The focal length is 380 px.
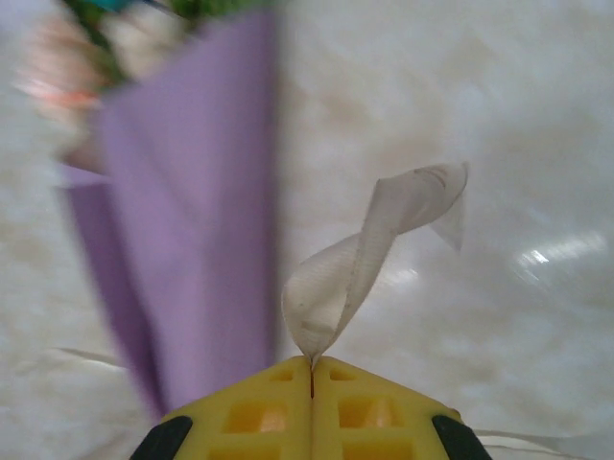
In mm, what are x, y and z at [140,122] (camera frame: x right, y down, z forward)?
(-116, -78, 261)

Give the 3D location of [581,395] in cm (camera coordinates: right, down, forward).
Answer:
(16.1, 9.4, 21.9)

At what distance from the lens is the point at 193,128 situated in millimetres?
259

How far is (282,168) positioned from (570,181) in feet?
0.61

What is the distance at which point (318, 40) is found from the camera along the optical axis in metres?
0.28

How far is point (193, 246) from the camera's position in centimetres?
26.8

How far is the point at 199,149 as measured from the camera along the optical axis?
0.26 meters

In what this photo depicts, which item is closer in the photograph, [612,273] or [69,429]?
[612,273]

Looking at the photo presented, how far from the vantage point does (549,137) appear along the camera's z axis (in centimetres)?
22.2

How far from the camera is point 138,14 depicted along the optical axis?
278 mm

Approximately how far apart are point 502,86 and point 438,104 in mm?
38

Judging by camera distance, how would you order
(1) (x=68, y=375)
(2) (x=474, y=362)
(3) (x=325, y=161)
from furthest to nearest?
(1) (x=68, y=375), (3) (x=325, y=161), (2) (x=474, y=362)

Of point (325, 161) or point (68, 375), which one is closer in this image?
point (325, 161)

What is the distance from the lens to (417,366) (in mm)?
254

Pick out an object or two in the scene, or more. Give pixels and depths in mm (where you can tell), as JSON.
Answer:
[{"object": "ribbon", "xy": [369, 249]}, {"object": "paper", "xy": [193, 212], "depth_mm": 267}]

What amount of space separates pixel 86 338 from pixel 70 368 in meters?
0.04

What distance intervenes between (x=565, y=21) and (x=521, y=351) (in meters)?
0.20

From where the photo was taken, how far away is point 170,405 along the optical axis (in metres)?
0.30
